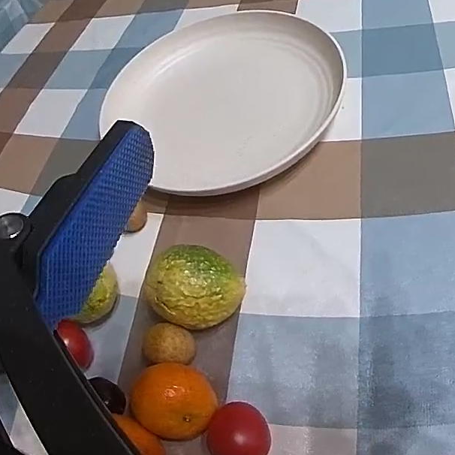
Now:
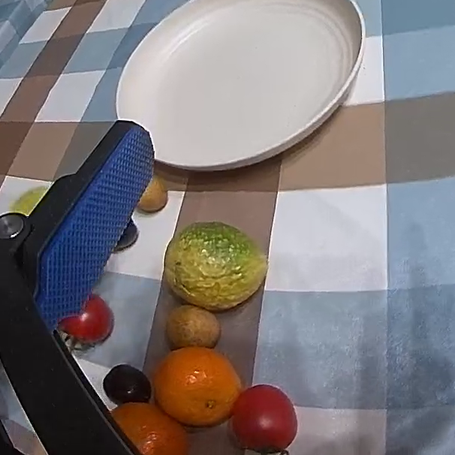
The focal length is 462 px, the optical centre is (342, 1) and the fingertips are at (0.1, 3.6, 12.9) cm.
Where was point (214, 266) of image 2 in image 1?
[196, 286]
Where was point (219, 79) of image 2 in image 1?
[202, 107]
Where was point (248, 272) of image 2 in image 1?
[227, 294]
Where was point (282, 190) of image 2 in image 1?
[260, 218]
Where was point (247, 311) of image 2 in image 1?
[223, 332]
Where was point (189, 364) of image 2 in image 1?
[167, 379]
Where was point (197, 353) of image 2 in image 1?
[175, 369]
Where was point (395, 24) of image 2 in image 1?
[375, 66]
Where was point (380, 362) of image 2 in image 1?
[351, 384]
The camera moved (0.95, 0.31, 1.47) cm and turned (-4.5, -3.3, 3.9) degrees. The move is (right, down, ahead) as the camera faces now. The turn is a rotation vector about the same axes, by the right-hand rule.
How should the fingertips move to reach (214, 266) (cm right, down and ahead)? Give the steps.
In image 1: (196, 286)
Lens distortion: too large to triangulate
Depth ≈ 20.4 cm
Right of the camera ≈ -6.7 cm
Down from the camera ≈ 13.8 cm
From the fingertips = (right, down, depth) − fingertips = (-6.7, 13.8, 20.4) − (0.1, 3.6, 12.9) = (-6.8, 10.2, 7.5) cm
If I closed now, would that point be between the fingertips? no
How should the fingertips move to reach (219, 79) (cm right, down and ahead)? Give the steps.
In image 1: (202, 107)
Lens distortion: too large to triangulate
Depth ≈ 35.7 cm
Right of the camera ≈ -9.9 cm
Down from the camera ≈ 6.3 cm
From the fingertips = (right, down, depth) − fingertips = (-9.9, 6.3, 35.7) − (0.1, 3.6, 12.9) = (-10.0, 2.7, 22.8) cm
If I closed now, would that point be between the fingertips? no
